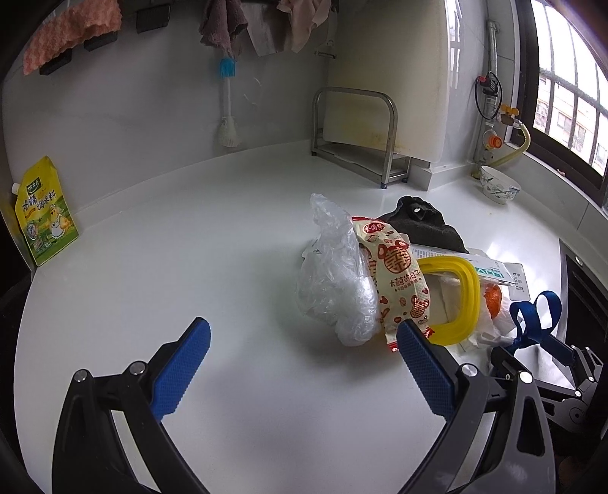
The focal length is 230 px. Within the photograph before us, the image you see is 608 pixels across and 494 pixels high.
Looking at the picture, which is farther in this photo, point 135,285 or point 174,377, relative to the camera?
point 135,285

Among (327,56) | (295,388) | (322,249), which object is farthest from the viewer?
(327,56)

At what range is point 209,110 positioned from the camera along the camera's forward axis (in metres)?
0.340

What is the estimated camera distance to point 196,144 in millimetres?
365

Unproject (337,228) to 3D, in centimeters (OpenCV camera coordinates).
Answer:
(2.5, -2.0, 17.4)

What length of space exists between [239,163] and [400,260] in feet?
1.274

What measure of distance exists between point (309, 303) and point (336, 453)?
0.112 m

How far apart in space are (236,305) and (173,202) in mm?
257

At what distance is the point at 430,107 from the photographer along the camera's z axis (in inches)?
10.14

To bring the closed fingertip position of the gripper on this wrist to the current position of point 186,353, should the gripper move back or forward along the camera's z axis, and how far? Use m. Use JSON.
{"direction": "back", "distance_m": 0.049}

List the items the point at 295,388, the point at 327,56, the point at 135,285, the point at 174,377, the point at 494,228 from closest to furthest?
the point at 174,377, the point at 295,388, the point at 135,285, the point at 494,228, the point at 327,56

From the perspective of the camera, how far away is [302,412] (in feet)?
0.424

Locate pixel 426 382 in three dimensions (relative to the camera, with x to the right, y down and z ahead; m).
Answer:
(0.048, 0.050, 0.073)

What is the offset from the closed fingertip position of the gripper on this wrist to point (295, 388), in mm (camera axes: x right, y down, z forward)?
(-6, 58, 12)

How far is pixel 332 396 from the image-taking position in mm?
138

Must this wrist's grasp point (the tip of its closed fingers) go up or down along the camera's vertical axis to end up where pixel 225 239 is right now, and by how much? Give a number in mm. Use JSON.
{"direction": "up", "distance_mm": 53}

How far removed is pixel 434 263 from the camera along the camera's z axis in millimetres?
156

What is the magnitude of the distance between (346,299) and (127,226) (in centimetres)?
35.1

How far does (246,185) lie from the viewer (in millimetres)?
381

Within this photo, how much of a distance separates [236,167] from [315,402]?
430 millimetres

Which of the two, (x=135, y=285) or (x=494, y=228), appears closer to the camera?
(x=135, y=285)

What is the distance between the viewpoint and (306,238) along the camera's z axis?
0.270 metres

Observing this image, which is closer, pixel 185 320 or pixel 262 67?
pixel 185 320

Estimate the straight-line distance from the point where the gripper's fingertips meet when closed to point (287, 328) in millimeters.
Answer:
57

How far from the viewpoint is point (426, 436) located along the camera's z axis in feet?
0.353

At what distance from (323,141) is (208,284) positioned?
42.5 cm

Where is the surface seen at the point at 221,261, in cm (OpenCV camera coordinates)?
(-8.8, 0.7, 23.7)
